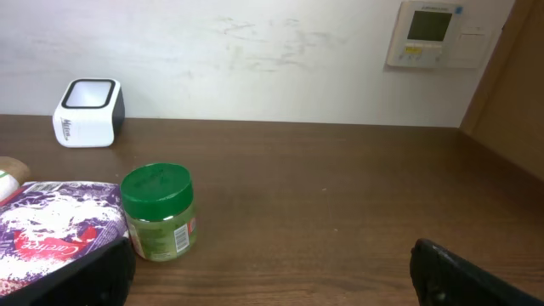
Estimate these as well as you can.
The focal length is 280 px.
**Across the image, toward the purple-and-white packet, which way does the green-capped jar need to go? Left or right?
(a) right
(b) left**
b

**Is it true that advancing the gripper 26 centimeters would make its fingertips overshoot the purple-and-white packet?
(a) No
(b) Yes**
b

